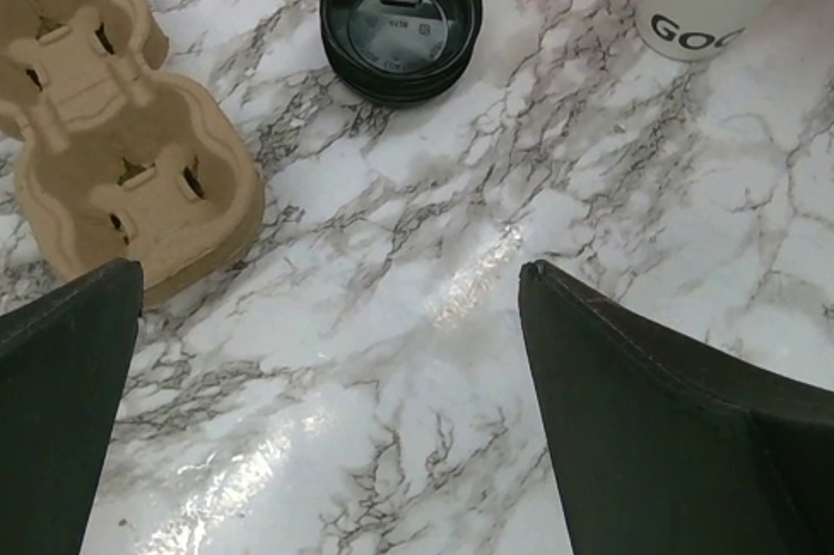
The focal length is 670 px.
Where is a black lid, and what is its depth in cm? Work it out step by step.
Location: (399, 7)
Edges: (322, 19), (481, 19)
Apparent size = 481 − 322 = 159 px
Actual size ≈ 9.1 cm
Depth = focal length × actual size / apparent size = 670 × 9.1 / 159 = 38.3 cm
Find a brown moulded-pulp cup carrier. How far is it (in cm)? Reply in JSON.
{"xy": [137, 169], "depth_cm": 36.5}
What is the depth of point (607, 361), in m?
0.099
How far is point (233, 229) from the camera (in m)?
0.310
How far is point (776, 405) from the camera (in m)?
0.071
